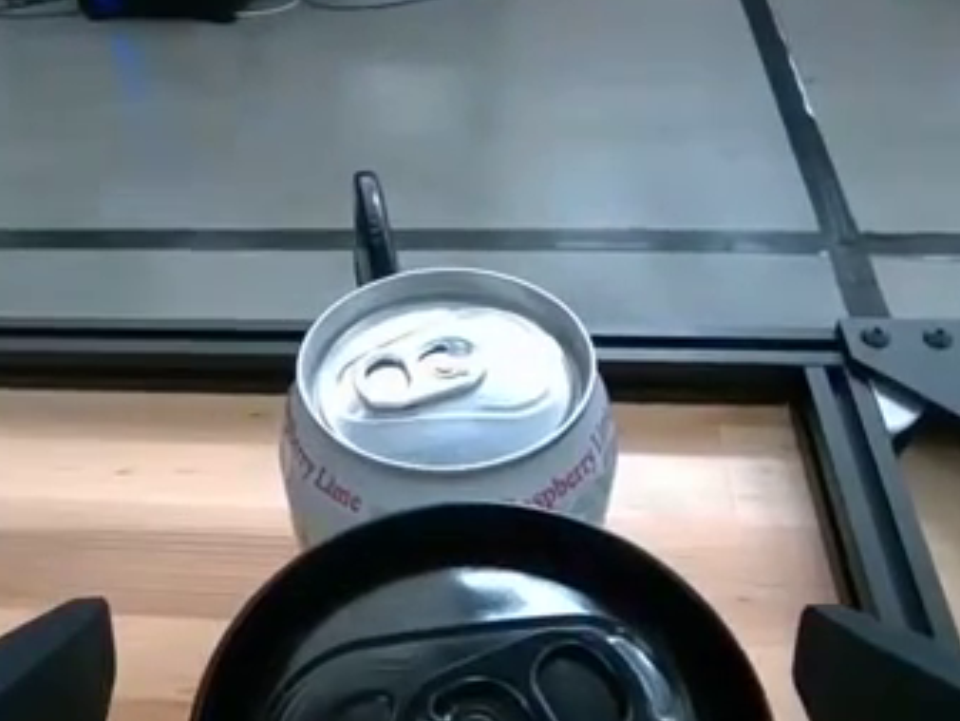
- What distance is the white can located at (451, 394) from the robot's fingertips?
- 0.067 m
